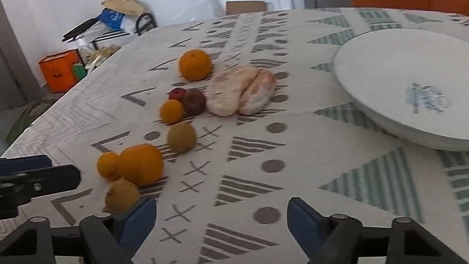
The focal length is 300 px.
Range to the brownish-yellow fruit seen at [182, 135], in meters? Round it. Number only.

0.26

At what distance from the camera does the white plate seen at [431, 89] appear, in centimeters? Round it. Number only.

25

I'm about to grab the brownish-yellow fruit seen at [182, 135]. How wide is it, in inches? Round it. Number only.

1

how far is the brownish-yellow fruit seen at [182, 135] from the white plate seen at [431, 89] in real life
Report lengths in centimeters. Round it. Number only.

26

